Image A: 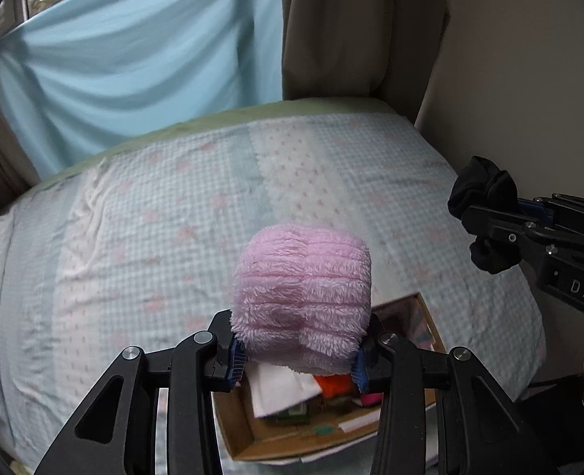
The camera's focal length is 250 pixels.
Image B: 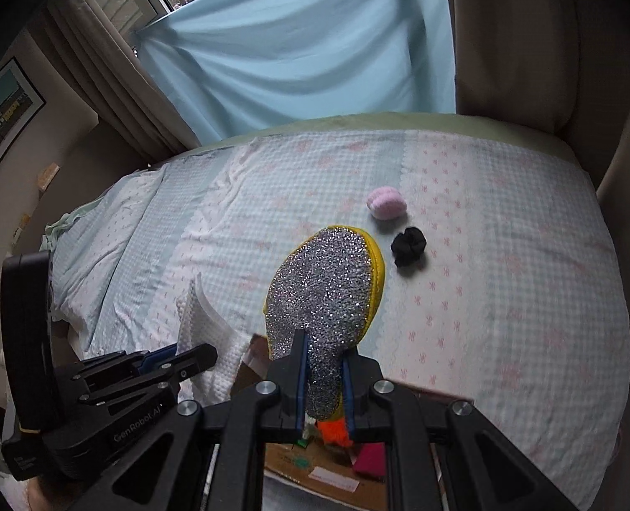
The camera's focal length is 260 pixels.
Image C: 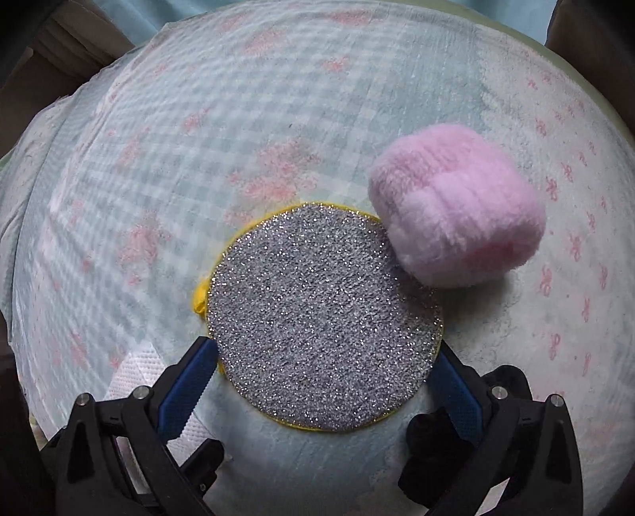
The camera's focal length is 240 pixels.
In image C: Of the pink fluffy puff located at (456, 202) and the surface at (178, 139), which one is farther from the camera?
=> The surface at (178, 139).
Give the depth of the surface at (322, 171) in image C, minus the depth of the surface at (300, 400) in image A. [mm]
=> -163 millimetres.
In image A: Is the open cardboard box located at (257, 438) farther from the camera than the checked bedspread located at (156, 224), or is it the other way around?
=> The checked bedspread.
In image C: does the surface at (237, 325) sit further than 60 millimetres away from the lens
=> Yes.
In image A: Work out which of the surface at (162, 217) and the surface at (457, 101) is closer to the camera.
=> The surface at (162, 217).
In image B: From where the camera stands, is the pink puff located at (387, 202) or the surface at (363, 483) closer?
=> The surface at (363, 483).
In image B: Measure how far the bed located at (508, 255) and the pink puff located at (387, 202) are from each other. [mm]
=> 251 millimetres.
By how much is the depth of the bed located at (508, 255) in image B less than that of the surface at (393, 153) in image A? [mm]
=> 263 millimetres.
